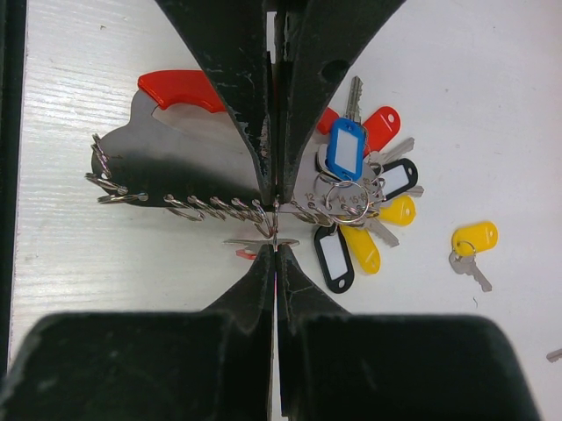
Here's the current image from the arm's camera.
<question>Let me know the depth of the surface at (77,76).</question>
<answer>17.2 cm</answer>
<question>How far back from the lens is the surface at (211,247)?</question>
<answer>19.6 cm</answer>
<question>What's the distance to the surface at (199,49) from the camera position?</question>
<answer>7.6 cm</answer>
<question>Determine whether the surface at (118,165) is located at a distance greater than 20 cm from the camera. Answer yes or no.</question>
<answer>No</answer>
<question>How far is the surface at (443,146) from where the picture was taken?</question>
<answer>25.6 cm</answer>
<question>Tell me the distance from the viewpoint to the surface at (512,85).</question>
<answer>28.3 cm</answer>
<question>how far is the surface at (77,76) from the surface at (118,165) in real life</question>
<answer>6.6 cm</answer>
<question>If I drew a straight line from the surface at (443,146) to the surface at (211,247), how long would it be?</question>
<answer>18.6 cm</answer>
